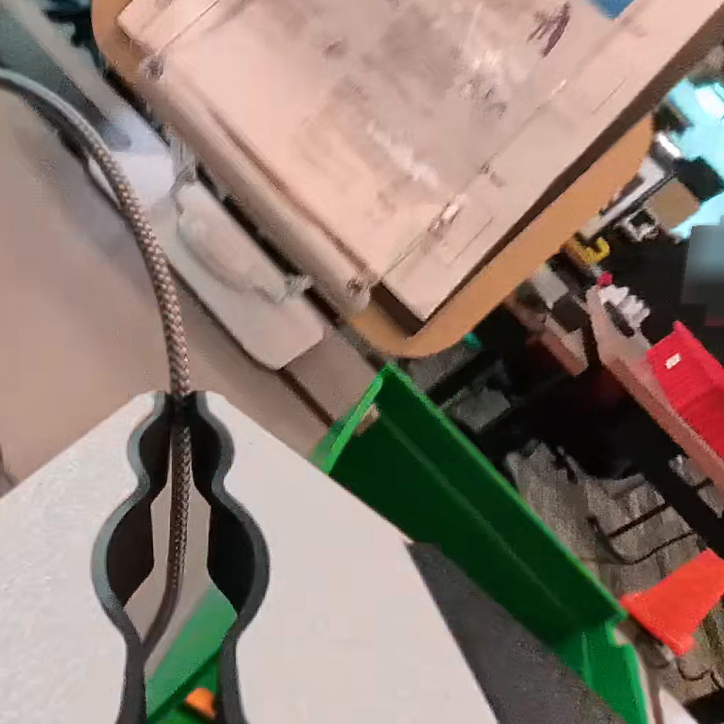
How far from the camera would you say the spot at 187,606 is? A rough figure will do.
approx. 35 cm

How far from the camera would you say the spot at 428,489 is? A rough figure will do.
approx. 49 cm

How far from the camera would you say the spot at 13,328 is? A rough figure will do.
approx. 38 cm

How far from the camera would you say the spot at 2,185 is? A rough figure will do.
approx. 47 cm

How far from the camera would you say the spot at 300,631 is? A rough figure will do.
approx. 8 cm

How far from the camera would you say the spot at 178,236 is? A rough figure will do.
approx. 62 cm

